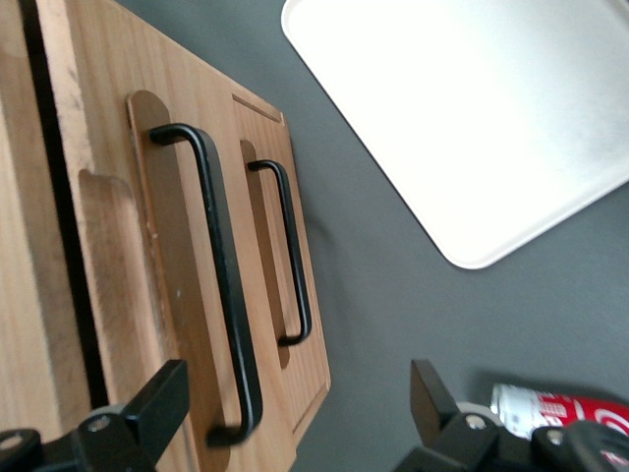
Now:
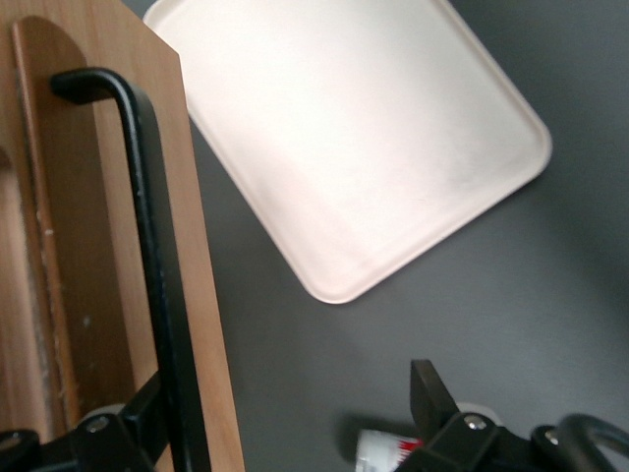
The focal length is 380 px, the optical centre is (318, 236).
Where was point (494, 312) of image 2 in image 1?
out of view
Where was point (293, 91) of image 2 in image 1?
[429, 70]
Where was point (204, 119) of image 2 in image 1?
[342, 101]
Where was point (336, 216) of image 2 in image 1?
[472, 188]
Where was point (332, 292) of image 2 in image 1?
[468, 259]
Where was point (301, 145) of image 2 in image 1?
[437, 121]
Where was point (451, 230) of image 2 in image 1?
[591, 198]
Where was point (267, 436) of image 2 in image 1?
[403, 388]
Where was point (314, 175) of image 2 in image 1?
[450, 150]
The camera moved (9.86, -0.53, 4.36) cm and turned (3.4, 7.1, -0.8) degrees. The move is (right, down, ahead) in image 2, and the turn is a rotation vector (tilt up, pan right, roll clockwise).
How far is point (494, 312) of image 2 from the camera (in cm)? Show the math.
In image 1: out of view, so can't triangulate
Depth by eye ~ 36.6 cm
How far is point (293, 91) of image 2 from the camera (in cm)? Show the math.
In image 1: (429, 70)
Lens distortion: small
Corrected for the turn = (429, 70) rotated by (-3.4, -7.1, 0.8) degrees = (379, 102)
Disparity in x = 379 - 293 = 86 px
Pixels from centre = 379 - 318 = 61 px
Depth = (focal length * move right - pixels from centre * move ahead) / disparity = (380 * 9.86 - 61 * 4.36) / 86 = (3746.8 - 265.96) / 86 = 3480.84 / 86 = 40.5 cm
